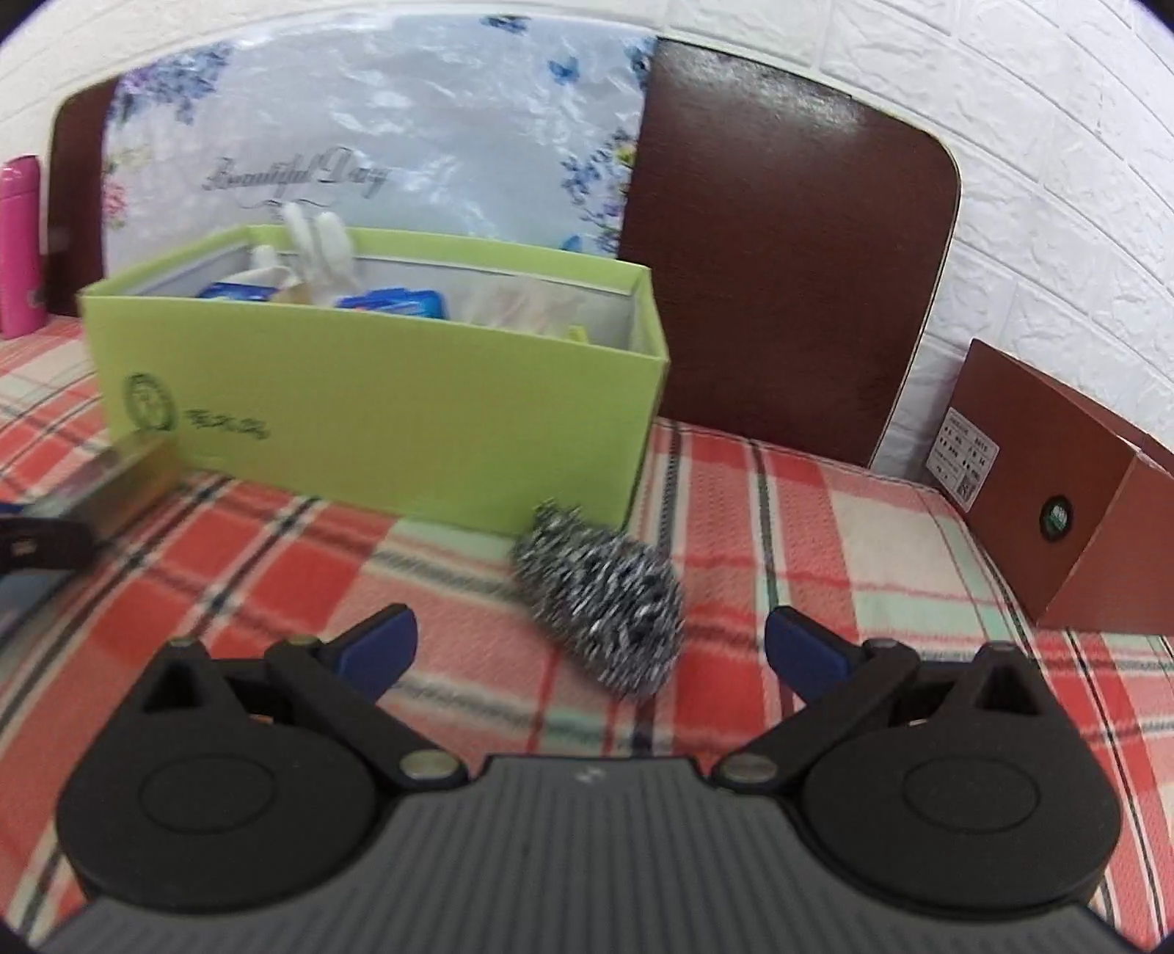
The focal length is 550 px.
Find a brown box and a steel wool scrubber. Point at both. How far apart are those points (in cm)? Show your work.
Brown box: at (1057, 514), depth ≈ 21.1 cm
Steel wool scrubber: at (599, 605), depth ≈ 16.3 cm
Offset in the image plane ≈ 24.8 cm
Depth offset = 21.1 - 16.3 = 4.8 cm
Distance = sqrt(offset in the image plane^2 + depth offset^2) = sqrt(24.8^2 + 4.8^2) = 25.3 cm
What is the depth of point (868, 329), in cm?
31.0
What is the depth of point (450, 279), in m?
0.310
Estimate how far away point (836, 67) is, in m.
0.249
